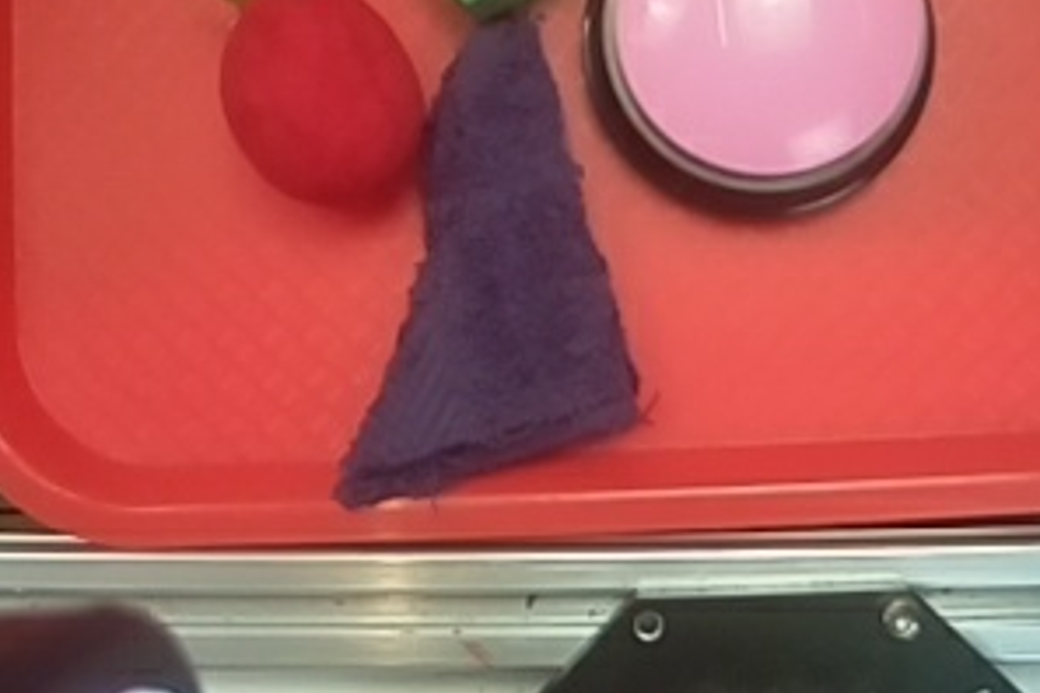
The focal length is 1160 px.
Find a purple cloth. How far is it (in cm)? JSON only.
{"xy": [505, 372], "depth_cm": 28.1}
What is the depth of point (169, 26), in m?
0.297
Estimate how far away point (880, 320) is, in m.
0.294
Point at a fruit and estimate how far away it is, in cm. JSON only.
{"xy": [320, 82], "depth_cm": 25.5}
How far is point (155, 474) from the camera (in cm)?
28.9
